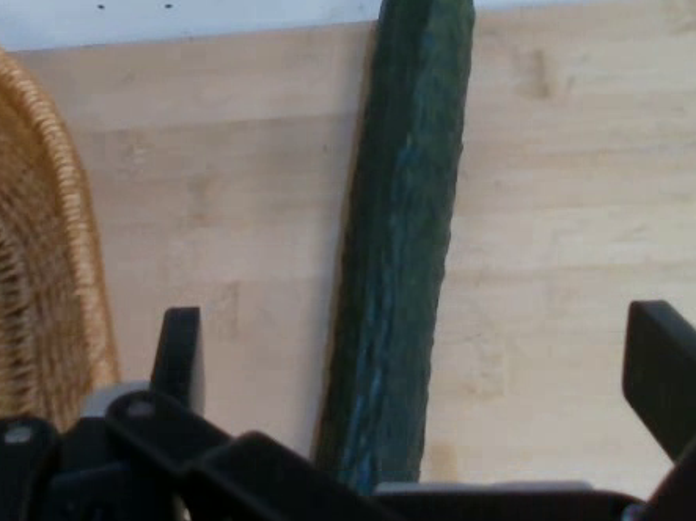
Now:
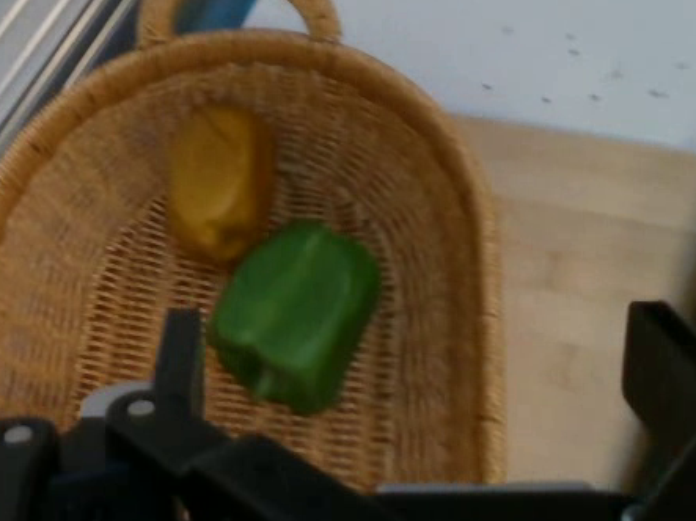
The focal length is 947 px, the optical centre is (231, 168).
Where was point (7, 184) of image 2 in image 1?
out of view
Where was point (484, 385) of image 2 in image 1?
[89, 380]
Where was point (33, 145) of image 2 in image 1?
out of view
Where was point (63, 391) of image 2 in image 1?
out of view
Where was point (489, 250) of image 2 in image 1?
[70, 205]
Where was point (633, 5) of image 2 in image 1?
out of view
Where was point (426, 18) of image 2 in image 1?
out of view
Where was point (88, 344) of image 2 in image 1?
out of view
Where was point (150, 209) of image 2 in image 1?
out of view
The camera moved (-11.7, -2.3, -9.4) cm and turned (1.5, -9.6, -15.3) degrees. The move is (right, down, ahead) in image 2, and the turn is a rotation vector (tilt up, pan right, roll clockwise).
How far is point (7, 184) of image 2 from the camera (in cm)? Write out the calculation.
In image 1: out of view, so can't triangulate
Estimated depth ≈ 50.1 cm
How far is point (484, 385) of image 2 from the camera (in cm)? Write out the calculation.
In image 1: (89, 380)
Lens distortion: small
Corrected for the turn = (89, 380) rotated by (-1.5, 9.6, 15.3) degrees = (193, 379)
Disparity in x = 193 - 484 = -291 px
Pixels from centre = 193 - 231 = -38 px
Depth = (focal length × move right - pixels from centre × move ahead) / disparity = (947 × (-11.7) - (-38) × (-9.4)) / (-291) = (-11079.9 - 357.2) / (-291) = -11437.1 / (-291) = 39.3 cm
